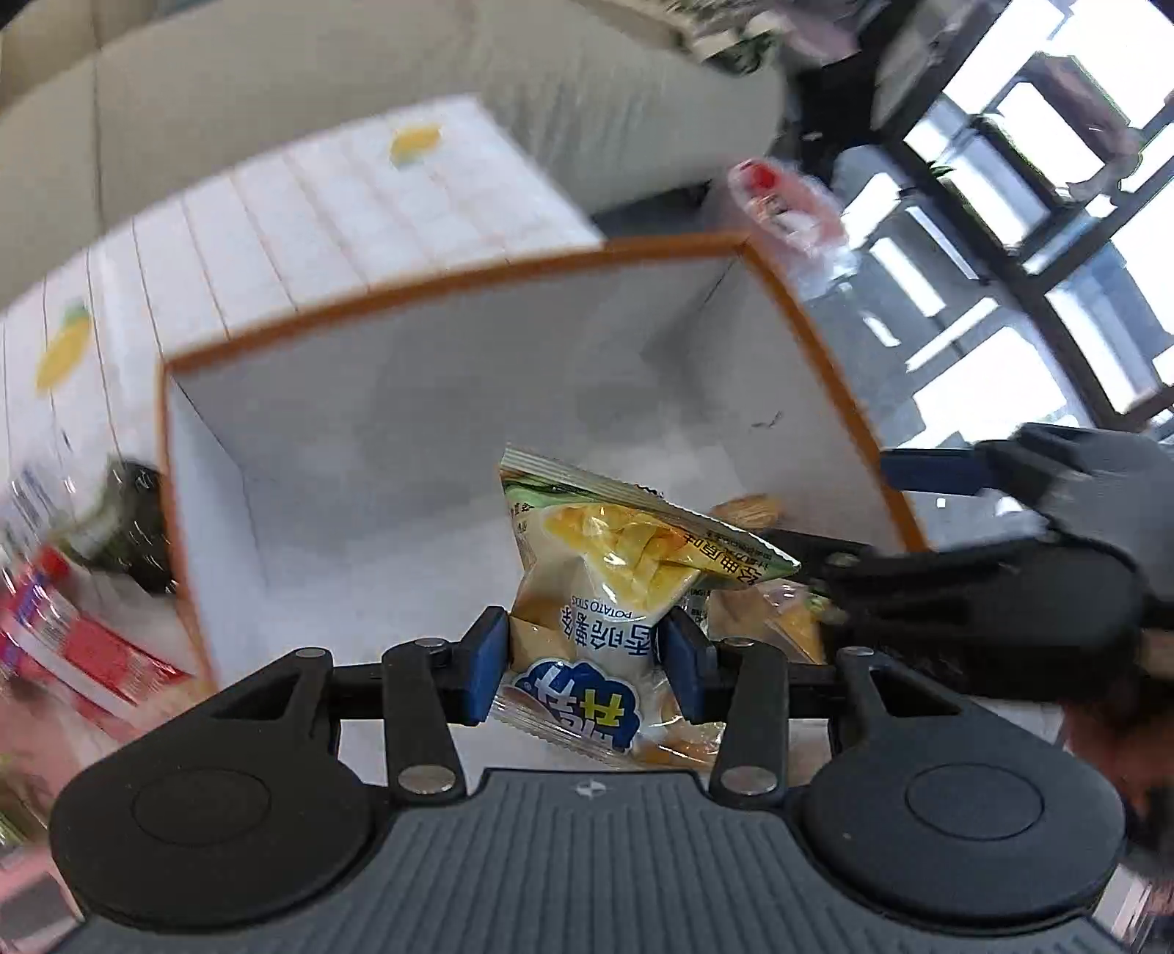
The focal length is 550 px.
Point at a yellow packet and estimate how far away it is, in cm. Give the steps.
Pixel: (609, 555)
Opposite edges: (568, 744), (656, 495)
Size in the image = sqrt((656 - 568)^2 + (744 - 495)^2) = 264 px
True size ≈ 6.6 cm
Depth = focal length * true size / size in the image = 550 * 6.6 / 264 = 13.8 cm
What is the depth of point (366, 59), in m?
0.408
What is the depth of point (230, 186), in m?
0.324
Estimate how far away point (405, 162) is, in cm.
37.2
